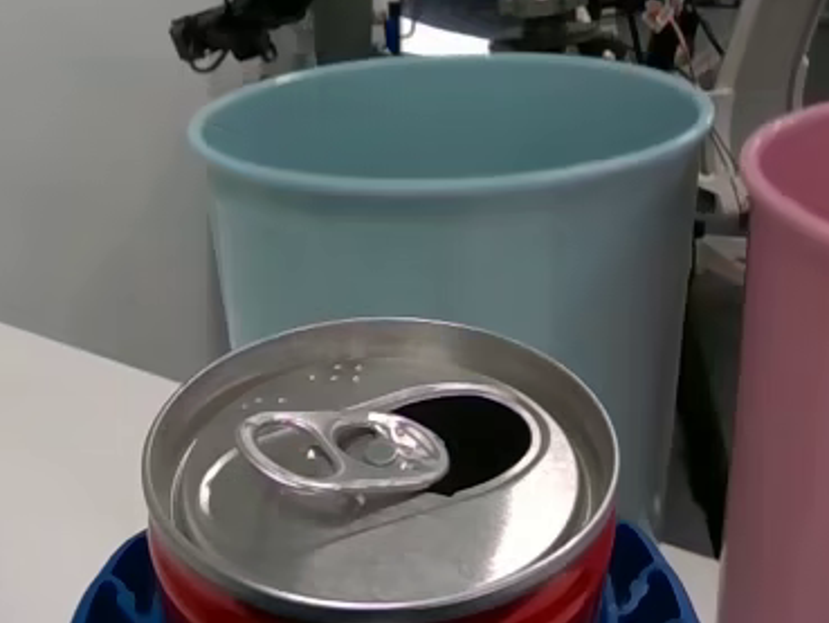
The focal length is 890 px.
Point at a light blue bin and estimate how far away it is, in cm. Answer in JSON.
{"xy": [576, 214], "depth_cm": 21.7}
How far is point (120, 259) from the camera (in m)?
1.725
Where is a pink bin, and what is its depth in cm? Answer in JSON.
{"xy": [823, 615], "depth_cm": 19.5}
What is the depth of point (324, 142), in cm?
34.4
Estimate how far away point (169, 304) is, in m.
1.854
